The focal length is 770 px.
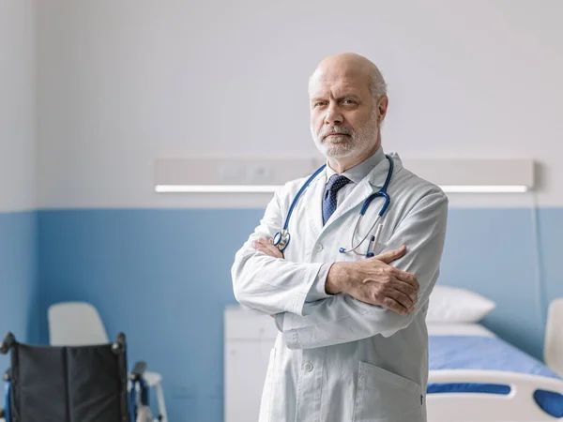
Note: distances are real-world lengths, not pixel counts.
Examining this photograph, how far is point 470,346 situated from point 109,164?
2.08 meters

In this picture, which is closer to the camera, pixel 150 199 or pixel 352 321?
pixel 352 321

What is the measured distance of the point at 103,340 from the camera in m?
4.10

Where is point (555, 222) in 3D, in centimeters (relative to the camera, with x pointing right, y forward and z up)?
(154, 433, -7)

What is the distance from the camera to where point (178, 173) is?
13.4 ft

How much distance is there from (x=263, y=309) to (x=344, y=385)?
27 centimetres

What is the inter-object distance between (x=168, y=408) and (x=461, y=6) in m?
2.73

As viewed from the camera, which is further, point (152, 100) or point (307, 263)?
point (152, 100)

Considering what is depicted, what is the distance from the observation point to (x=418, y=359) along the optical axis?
1790mm

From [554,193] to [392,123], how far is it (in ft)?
3.26

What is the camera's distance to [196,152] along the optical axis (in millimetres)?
4164

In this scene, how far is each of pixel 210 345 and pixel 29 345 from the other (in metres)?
1.50

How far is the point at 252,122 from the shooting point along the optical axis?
420 cm

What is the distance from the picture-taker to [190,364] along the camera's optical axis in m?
4.22

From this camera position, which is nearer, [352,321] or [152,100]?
[352,321]

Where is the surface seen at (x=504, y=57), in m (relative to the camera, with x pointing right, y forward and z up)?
(1.24, 4.28, 0.85)

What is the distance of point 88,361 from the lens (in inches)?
113

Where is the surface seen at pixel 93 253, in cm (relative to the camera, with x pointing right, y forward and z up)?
(-101, 416, -23)

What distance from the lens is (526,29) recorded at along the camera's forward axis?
14.1ft

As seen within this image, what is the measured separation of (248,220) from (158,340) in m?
0.82

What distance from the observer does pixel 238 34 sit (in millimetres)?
4180
